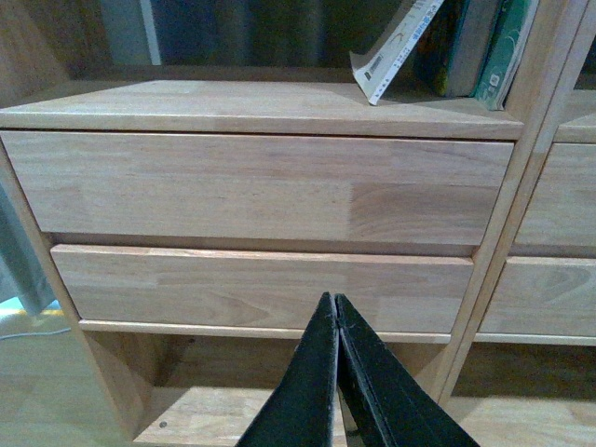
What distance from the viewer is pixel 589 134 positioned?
37.6 cm

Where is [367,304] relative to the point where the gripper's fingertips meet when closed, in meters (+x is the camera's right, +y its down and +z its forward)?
(0.088, 0.085, 0.411)

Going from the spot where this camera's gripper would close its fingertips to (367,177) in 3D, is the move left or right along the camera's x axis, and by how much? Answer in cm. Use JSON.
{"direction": "right", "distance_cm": 6.8}

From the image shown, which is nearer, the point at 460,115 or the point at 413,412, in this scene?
the point at 413,412

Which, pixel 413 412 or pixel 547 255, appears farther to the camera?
pixel 547 255

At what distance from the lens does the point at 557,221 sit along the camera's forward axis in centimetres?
43.3

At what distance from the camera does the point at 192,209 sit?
17.35 inches

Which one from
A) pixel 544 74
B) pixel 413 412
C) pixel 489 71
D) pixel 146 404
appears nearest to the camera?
pixel 413 412

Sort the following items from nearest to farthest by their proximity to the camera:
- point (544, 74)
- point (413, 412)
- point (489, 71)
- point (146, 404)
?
point (413, 412), point (544, 74), point (489, 71), point (146, 404)

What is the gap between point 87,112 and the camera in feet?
1.280

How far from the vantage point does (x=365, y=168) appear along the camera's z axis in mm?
402

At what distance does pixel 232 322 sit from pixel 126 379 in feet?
1.021

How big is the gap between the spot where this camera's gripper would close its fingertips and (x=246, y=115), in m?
0.317

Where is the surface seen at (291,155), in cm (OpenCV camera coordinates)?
(-0.6, -7.7, 39.7)

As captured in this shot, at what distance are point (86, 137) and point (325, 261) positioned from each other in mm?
307

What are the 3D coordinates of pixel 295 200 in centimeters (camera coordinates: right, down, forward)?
(-0.2, -3.1, 42.7)

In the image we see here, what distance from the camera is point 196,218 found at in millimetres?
447

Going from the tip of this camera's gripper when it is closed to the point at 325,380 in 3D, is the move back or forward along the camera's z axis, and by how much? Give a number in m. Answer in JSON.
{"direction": "back", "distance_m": 0.034}

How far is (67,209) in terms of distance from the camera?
0.449 m

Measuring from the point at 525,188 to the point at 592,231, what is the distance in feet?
0.376

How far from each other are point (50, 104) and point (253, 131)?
0.790ft

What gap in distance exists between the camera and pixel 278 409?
0.061 metres

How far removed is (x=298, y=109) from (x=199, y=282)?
26.1 cm

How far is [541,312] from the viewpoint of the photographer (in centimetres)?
51.4

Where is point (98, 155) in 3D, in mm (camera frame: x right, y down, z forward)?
(-220, -81, 407)

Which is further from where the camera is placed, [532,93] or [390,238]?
[390,238]

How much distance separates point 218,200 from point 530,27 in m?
0.368
